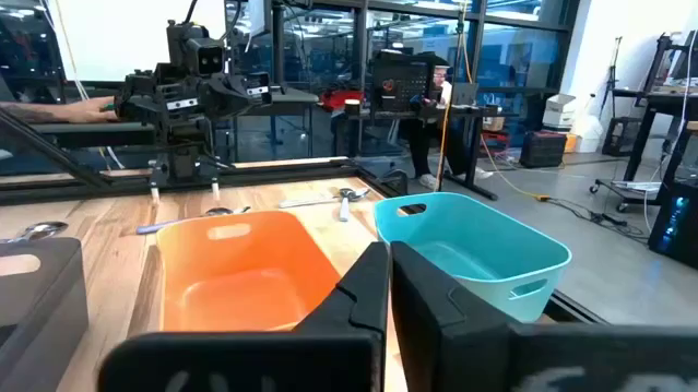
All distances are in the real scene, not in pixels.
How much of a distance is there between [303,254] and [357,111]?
215.7cm

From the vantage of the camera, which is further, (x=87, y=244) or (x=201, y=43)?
(x=201, y=43)

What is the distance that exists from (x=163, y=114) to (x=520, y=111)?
5.32 m

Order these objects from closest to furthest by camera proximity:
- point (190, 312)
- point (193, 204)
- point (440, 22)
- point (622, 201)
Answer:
point (190, 312)
point (193, 204)
point (622, 201)
point (440, 22)

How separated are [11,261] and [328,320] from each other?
1.398 ft

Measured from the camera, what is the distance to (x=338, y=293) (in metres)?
0.07

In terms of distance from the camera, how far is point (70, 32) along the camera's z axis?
2230mm

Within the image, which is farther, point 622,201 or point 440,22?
point 440,22

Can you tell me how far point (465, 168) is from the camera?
3.54m

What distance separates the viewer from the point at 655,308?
69.43 inches

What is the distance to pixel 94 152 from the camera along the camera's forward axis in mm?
1022

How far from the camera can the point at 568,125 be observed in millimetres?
4933

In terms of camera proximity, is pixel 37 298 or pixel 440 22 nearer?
pixel 37 298

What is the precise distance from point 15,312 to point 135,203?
39.0 centimetres

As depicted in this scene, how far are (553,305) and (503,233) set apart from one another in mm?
96

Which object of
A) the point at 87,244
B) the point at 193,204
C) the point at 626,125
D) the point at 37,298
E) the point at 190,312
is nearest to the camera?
the point at 37,298

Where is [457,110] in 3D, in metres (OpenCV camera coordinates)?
(0.855, -0.674, 2.792)

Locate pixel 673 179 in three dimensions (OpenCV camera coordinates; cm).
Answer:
(236.0, -12.0, 251.8)

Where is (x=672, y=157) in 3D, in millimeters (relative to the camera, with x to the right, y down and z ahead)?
(2418, -287, 2589)

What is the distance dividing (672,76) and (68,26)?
466.9 cm

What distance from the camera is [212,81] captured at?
0.54 meters

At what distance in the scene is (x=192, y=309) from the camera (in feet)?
1.20

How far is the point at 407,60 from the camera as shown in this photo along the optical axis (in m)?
2.42
